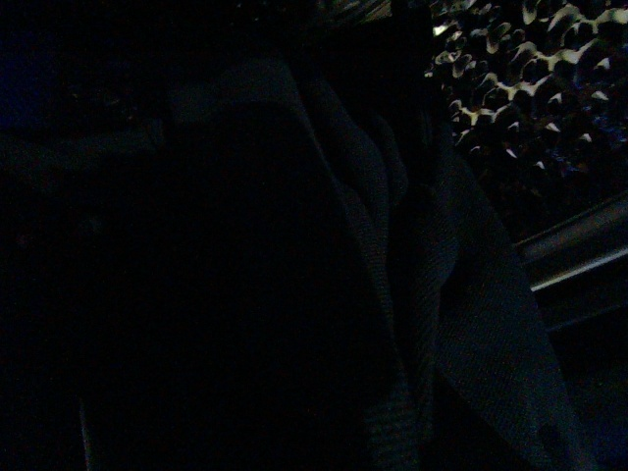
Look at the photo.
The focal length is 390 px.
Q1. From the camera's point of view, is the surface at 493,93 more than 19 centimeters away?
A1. Yes.

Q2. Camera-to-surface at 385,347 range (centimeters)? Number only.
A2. 6.7

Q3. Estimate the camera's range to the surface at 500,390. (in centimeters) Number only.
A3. 8.4

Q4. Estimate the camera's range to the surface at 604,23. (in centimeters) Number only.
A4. 25.2

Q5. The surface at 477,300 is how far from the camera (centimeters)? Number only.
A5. 9.1

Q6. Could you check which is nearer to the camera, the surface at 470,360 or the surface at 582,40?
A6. surface at 470,360

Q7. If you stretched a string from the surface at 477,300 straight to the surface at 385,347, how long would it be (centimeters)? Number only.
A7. 3.5

